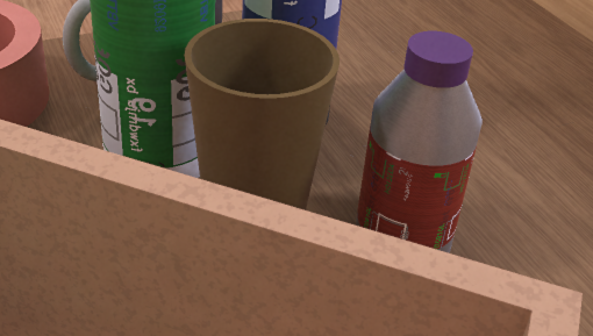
* **the cup located at (261,126) depth estimate:** 0.35 m
* **distance camera to the spot at pixel (563,147):** 0.52 m
* **depth reading for the bottle located at (421,144):** 0.37 m
* **the spot at pixel (530,308) distance from viewpoint:** 0.25 m
* **distance camera to the spot at pixel (11,134):** 0.30 m
* **lens-to-spot at pixel (437,297) distance:** 0.26 m
* **further back: the spot at pixel (422,298) or the spot at pixel (542,271):** The spot at pixel (542,271)
